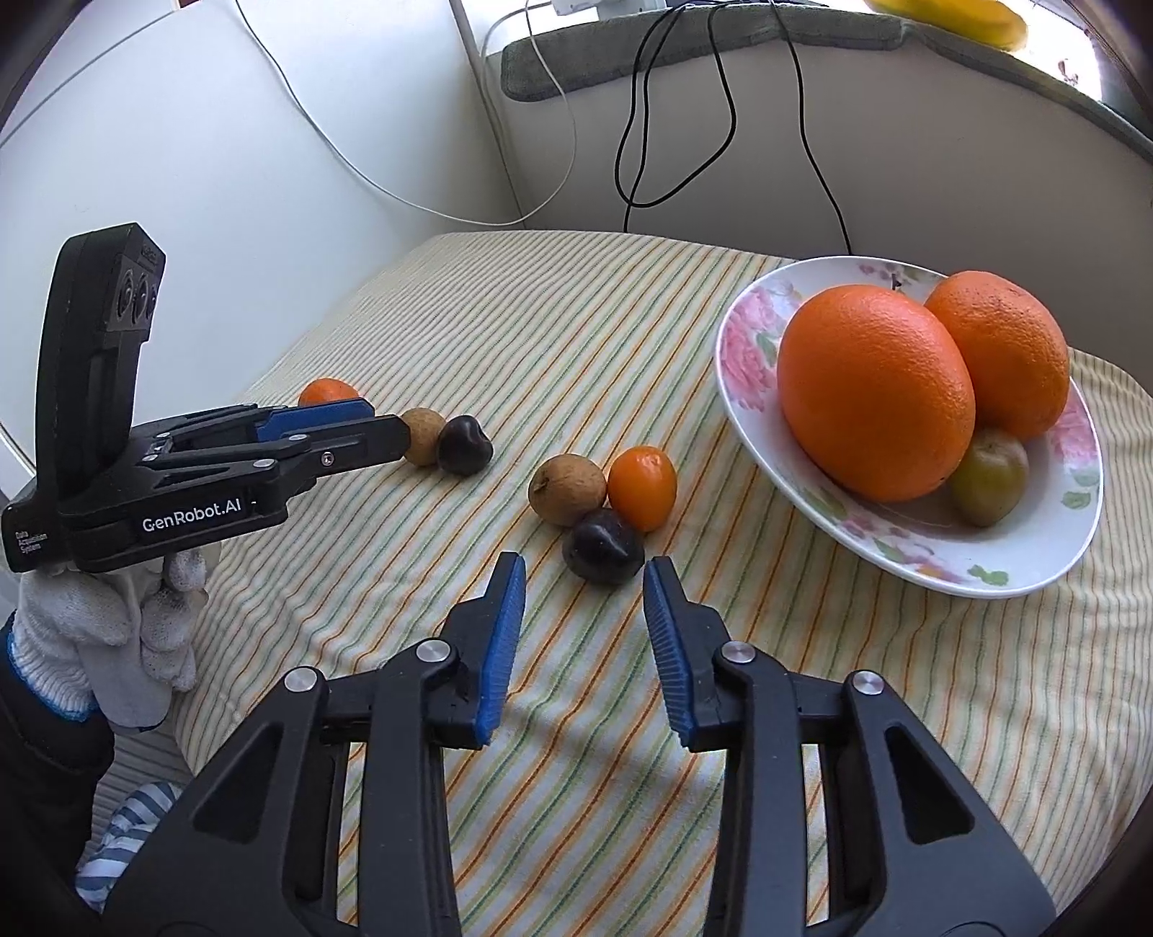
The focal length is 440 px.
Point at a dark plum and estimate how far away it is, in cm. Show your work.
Position in the image: (603, 545)
Opposite edges: (575, 524), (632, 578)
Size in pixels = sqrt((632 - 575)^2 + (578 - 524)^2) = 79 px
Actual size: about 2.5 cm
Distance = focal length * actual size / size in pixels = 440 * 2.5 / 79 = 13.9 cm
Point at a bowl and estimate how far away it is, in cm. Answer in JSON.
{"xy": [749, 361], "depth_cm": 15.7}
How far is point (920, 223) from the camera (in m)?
0.263
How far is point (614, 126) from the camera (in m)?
0.361
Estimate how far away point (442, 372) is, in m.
0.246
